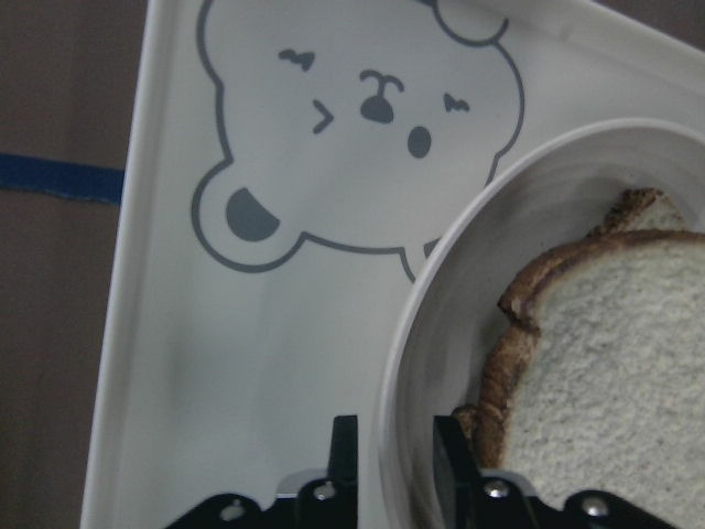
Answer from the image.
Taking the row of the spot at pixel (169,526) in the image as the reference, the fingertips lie above it.
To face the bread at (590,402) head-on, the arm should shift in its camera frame up.
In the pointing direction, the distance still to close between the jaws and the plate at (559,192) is 1.5 inches.
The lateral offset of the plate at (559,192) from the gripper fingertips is 2.5 inches right.
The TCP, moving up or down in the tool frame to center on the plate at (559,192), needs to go 3.2 inches up.
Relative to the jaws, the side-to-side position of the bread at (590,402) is 2.5 inches right.
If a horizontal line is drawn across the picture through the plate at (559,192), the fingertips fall below it.
